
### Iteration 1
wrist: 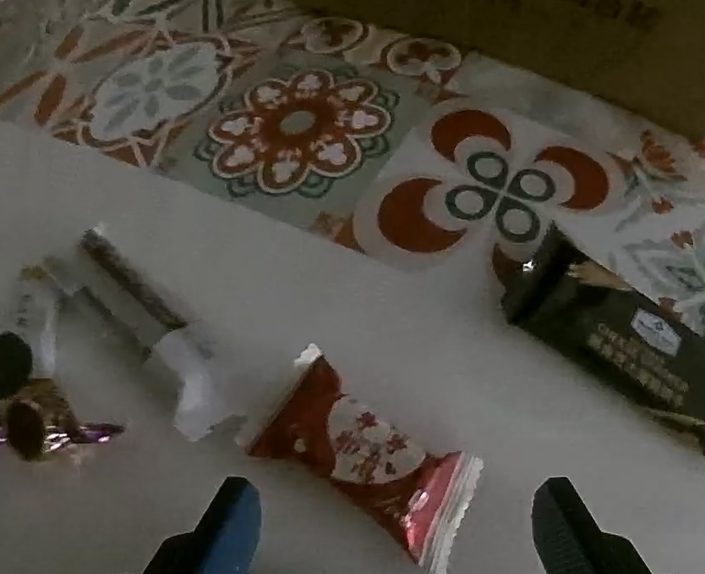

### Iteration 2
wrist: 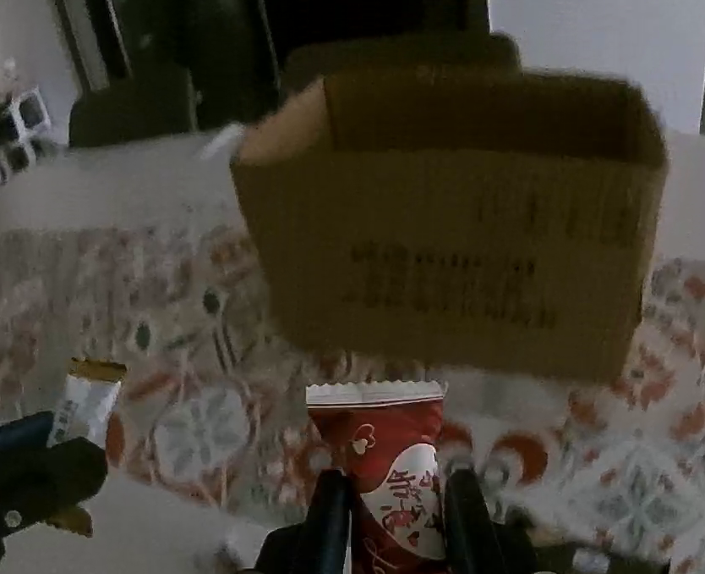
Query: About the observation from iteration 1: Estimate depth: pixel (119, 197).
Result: From the look of it, pixel (119, 197) is 20.1 cm from the camera.
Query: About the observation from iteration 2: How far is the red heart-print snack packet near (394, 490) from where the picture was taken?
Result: The depth of the red heart-print snack packet near (394, 490) is 10.2 cm.
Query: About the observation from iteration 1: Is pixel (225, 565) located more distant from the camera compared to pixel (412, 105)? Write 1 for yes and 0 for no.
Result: 0
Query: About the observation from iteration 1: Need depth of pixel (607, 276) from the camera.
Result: Pixel (607, 276) has a depth from the camera of 15.6 cm.
